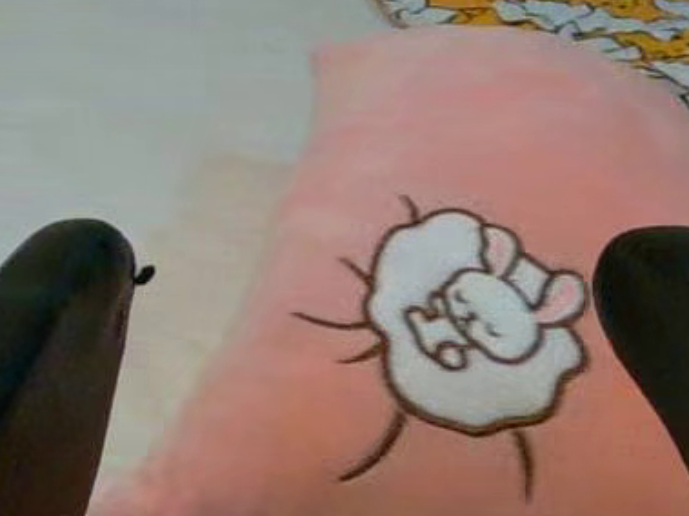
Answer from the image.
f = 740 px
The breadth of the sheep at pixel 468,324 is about 6.9 cm.
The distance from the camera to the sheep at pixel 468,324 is 22.9 cm.
